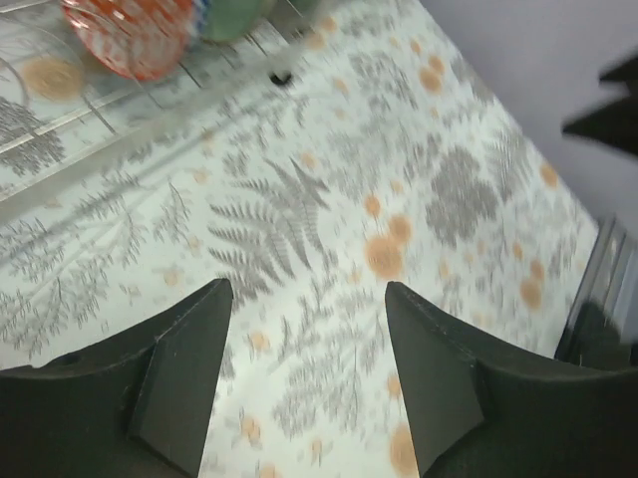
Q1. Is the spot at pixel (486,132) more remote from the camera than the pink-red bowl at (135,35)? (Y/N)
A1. Y

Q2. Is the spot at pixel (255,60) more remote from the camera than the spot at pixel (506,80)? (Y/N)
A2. N

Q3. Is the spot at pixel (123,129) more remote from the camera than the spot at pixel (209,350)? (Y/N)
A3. Y

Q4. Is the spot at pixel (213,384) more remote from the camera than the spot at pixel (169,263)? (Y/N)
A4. N

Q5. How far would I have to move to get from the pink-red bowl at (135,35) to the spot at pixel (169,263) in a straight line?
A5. About 16.4 centimeters, straight-line.

